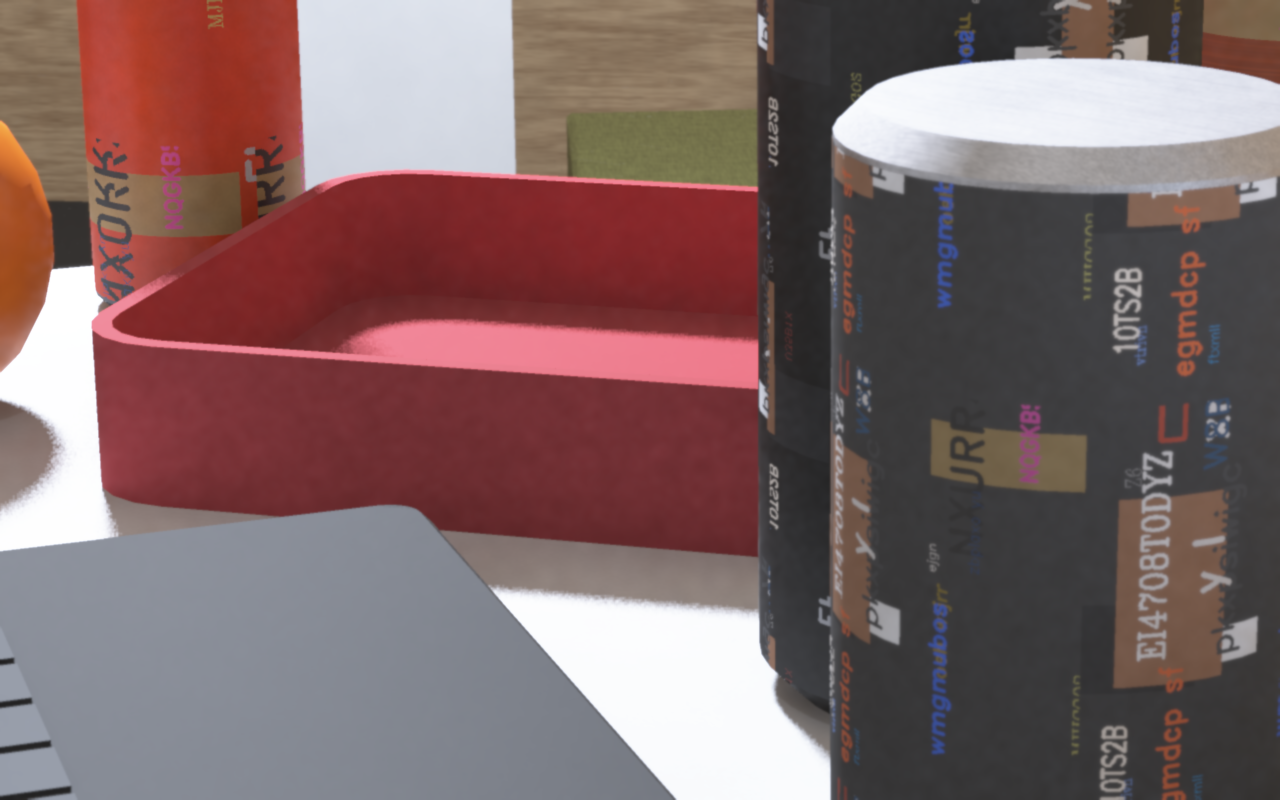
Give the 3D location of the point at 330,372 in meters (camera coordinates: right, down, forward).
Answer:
(-0.061, -0.005, 0.641)

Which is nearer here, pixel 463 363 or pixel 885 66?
pixel 885 66

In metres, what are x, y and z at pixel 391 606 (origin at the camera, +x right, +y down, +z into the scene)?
(-0.043, 0.036, 0.568)

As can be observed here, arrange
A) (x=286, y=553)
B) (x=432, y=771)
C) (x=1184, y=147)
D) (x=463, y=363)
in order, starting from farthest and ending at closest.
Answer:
(x=463, y=363) → (x=286, y=553) → (x=432, y=771) → (x=1184, y=147)

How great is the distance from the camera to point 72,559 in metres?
0.594

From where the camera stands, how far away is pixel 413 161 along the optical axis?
7.617ft

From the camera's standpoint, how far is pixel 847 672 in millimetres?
445

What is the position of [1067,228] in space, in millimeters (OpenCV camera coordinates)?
(53, -21, 405)

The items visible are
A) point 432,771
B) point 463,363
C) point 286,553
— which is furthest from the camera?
point 463,363

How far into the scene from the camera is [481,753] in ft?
1.657

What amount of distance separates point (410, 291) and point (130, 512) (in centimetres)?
16.3

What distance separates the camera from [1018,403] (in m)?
0.413

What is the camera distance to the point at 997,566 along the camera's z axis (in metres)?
0.420

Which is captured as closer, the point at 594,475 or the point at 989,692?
the point at 989,692

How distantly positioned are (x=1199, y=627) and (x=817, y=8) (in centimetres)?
13.3

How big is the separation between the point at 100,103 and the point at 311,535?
21.3 cm

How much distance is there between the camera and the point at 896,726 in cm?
43.6

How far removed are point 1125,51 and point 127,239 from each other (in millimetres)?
347

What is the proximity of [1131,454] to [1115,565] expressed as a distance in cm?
1.5

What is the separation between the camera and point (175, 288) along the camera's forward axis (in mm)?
701

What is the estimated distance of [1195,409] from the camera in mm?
413
